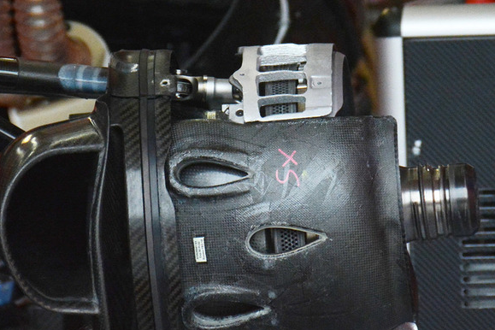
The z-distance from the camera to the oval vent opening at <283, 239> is 96 centimetres.
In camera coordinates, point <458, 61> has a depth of 139 centimetres.
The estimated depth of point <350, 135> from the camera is 95 centimetres.
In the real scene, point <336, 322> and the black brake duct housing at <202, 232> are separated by 15 centimetres, point to point.
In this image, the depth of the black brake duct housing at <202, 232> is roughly 95 centimetres.
